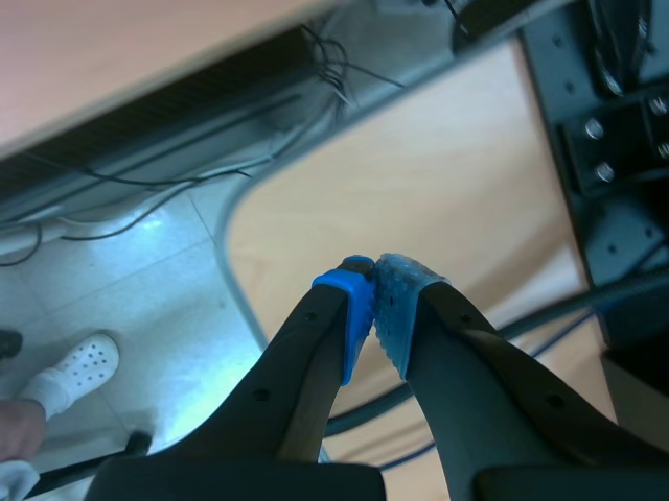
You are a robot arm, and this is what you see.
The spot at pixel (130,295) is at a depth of 102 cm.
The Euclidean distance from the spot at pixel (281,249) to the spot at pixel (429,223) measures 10 cm.
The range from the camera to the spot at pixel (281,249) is 28 cm.
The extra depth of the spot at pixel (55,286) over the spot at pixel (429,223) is 72 cm.
